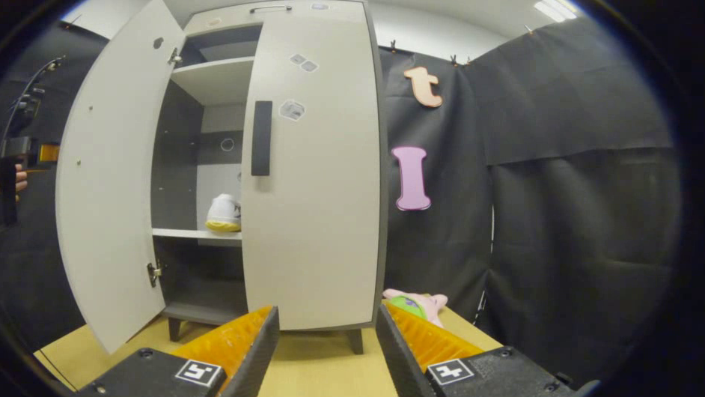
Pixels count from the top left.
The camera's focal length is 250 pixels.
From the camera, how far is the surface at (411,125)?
~103.3 centimeters
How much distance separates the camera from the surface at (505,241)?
~95.0 centimeters
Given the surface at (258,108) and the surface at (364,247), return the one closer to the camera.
the surface at (258,108)
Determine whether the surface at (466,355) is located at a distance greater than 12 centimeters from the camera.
no
